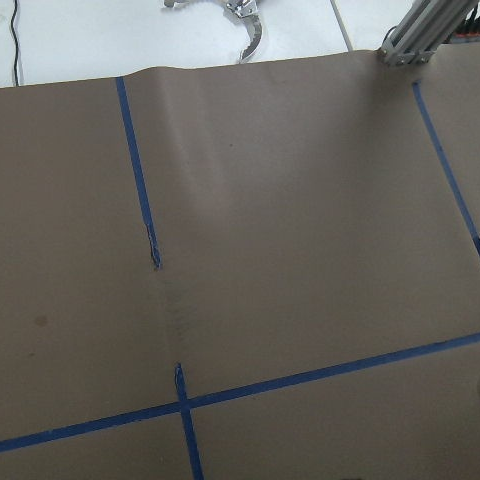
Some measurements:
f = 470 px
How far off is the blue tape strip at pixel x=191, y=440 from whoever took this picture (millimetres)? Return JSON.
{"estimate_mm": 467}
